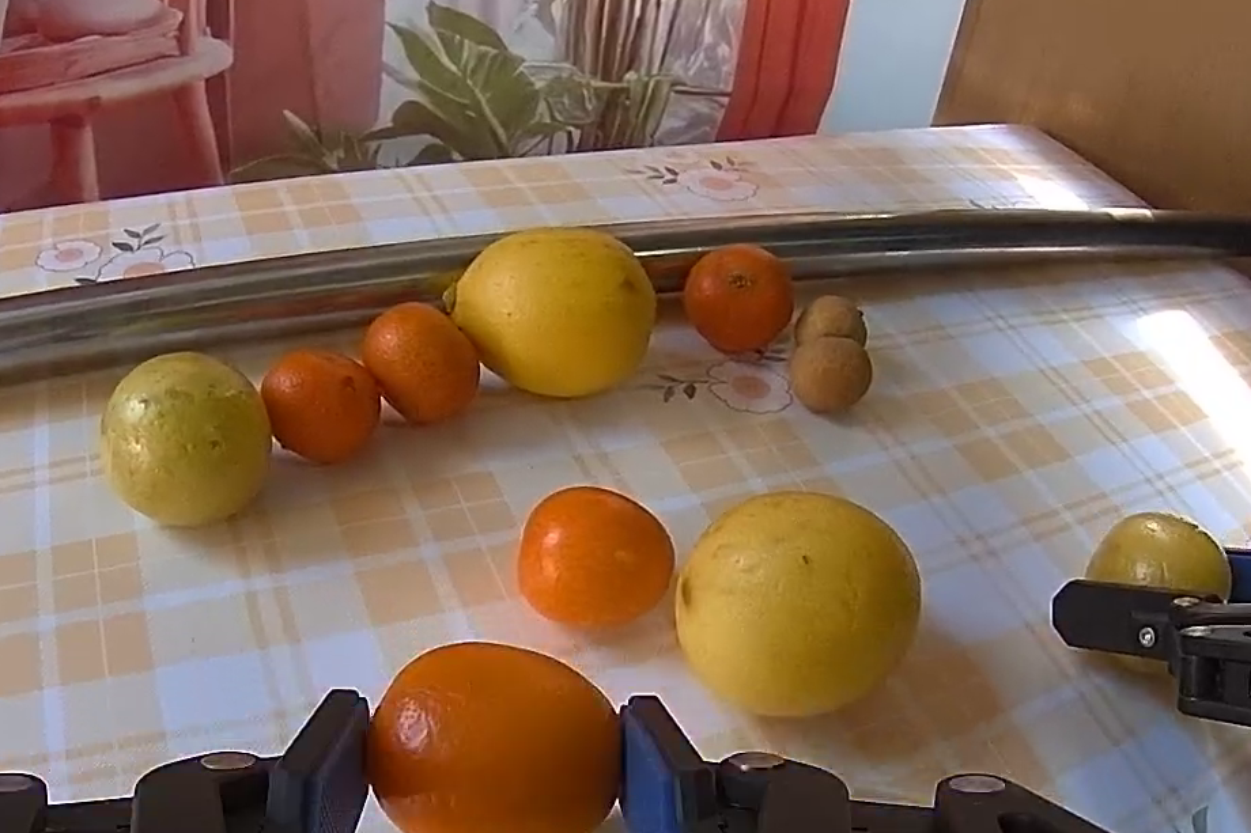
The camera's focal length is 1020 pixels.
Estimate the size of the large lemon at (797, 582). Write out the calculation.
Actual size: about 5.2 cm
Opposite edges: (797, 492), (797, 715)
Size in the image = 715 - 492 = 223 px
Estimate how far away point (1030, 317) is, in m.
0.404
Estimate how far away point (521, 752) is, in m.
0.136
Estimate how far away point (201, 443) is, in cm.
25.8
